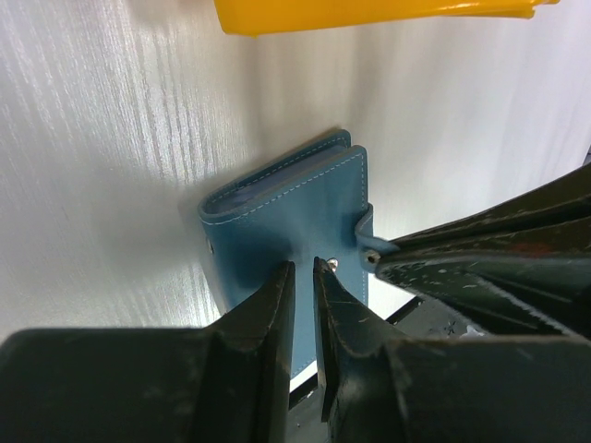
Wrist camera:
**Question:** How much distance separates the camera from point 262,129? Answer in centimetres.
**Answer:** Maybe 13.2 centimetres.

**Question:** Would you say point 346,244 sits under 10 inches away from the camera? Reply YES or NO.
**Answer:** YES.

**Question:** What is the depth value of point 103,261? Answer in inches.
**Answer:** It's 4.4 inches away.

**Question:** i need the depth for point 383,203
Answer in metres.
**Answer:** That's 0.206 metres.

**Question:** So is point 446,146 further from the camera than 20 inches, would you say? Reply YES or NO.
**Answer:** NO.

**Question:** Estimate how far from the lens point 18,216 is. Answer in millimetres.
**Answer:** It's about 92 millimetres away.

